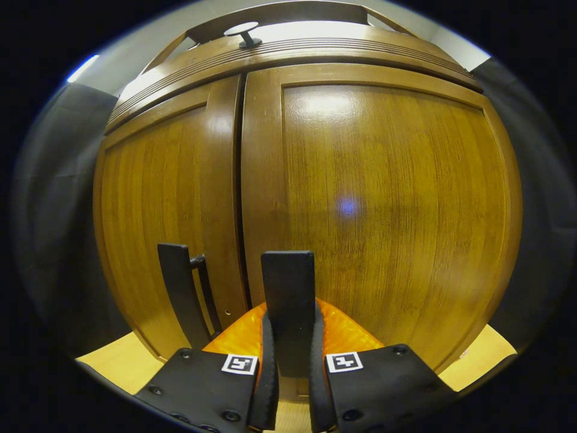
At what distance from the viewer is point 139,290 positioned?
0.181 metres

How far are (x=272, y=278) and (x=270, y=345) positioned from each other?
0.044 m

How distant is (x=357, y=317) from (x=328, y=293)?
3.8 centimetres

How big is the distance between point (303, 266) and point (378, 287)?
73mm

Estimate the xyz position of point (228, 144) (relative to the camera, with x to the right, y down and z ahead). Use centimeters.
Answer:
(-4.9, -6.7, 14.2)

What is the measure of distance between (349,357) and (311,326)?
0.038 meters

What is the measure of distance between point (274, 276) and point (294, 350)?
0.058 meters

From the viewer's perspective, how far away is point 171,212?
0.160m

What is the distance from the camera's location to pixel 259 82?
134 millimetres

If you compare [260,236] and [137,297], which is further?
[137,297]

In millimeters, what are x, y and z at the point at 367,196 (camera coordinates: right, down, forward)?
(55, -16, 126)

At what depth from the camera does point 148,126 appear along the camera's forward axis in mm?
160

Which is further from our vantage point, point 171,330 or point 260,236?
point 171,330

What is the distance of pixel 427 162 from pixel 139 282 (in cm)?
33.8

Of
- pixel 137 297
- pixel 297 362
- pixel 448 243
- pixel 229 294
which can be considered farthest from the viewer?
pixel 137 297

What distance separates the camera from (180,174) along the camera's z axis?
0.513ft

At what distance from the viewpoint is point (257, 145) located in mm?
137

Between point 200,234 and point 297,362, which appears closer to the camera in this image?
point 297,362

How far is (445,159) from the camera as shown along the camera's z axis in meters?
0.108

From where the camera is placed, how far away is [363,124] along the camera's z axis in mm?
122

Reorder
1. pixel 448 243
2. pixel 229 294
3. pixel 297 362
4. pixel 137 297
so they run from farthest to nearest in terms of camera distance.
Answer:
1. pixel 137 297
2. pixel 229 294
3. pixel 448 243
4. pixel 297 362

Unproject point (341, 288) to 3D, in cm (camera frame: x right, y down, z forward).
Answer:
(4.0, 6.1, 13.2)

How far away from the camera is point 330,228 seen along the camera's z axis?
132mm
